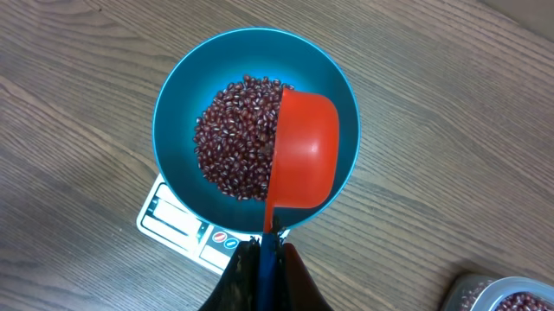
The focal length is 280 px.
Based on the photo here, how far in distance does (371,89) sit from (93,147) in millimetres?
334

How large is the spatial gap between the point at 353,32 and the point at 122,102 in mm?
286

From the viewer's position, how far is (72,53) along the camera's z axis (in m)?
0.330

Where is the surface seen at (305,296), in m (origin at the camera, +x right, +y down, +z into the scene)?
(0.007, 0.031, 0.060)

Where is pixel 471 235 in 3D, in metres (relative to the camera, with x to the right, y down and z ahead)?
(0.230, 0.095, 0.325)

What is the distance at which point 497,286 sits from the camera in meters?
0.256

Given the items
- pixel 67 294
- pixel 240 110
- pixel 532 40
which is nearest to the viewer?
pixel 240 110

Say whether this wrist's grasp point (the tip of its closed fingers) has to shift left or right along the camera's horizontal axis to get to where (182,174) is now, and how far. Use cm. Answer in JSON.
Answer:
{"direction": "left", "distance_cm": 8.2}

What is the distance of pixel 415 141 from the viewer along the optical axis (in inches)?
12.98

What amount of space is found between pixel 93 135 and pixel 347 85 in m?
0.290

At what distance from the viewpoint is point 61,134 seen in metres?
0.325

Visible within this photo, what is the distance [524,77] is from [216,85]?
1.193 ft

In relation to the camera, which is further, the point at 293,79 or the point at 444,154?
the point at 444,154

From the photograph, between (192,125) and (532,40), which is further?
(532,40)

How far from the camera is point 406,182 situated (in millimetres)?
327

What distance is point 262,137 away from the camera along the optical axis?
0.266 m

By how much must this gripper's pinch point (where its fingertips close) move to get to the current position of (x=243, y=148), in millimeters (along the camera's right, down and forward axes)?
(-29, -41, 173)

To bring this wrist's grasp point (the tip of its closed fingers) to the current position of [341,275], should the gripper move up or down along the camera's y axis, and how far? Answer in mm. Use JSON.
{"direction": "down", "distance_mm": 104}

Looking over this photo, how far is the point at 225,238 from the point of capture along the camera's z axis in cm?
30.2

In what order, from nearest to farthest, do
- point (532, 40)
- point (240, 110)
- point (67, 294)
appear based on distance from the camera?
1. point (240, 110)
2. point (67, 294)
3. point (532, 40)

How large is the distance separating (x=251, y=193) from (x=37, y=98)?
28.1cm

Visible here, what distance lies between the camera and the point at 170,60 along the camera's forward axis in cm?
33.1

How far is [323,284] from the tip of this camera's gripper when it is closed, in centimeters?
25.9

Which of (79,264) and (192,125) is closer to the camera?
(192,125)

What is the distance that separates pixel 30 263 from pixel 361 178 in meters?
0.391

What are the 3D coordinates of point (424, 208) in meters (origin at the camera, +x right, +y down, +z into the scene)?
(0.175, 0.064, 0.326)

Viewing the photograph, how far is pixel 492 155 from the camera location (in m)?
0.330
